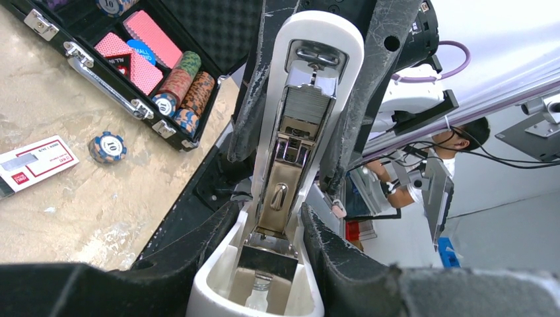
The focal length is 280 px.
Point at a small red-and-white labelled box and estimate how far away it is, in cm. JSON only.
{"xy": [34, 162], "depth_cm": 28.0}
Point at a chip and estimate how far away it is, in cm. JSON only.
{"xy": [105, 146], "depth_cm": 35.0}
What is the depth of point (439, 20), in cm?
61.8
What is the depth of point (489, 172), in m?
2.65
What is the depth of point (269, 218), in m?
0.11
